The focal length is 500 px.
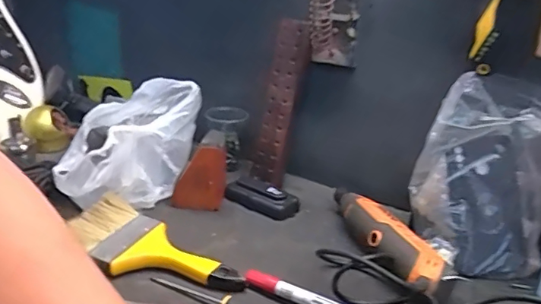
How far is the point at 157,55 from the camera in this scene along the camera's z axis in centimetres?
94.3

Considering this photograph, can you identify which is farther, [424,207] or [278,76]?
[278,76]

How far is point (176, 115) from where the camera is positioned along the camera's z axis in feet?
2.293

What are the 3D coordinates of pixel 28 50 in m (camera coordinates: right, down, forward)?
(-0.421, -0.176, 0.875)

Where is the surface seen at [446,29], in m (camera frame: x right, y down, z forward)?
(0.220, -0.153, 0.628)

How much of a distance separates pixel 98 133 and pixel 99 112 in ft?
0.181

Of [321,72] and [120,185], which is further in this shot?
[321,72]

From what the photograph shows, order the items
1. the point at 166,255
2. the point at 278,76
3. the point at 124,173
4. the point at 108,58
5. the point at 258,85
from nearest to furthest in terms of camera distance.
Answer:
the point at 166,255
the point at 124,173
the point at 278,76
the point at 258,85
the point at 108,58

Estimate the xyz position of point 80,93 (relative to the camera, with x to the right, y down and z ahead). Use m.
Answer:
(-0.398, -0.122, 1.056)

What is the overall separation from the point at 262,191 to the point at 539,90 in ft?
1.200

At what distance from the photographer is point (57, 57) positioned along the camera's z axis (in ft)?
3.399

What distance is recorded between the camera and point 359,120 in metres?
0.765

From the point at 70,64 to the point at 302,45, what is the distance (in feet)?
1.882

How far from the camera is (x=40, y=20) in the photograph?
3.308 ft

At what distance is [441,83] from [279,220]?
0.931 ft

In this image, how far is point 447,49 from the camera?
0.639 meters

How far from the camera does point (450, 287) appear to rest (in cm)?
51.1

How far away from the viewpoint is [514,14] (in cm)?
54.8

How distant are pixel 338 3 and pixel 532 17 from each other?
0.780ft

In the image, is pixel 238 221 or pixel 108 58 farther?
pixel 108 58

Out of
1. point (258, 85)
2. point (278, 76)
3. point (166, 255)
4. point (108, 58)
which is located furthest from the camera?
point (108, 58)

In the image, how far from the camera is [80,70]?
102.7 cm

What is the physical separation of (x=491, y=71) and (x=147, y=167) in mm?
470
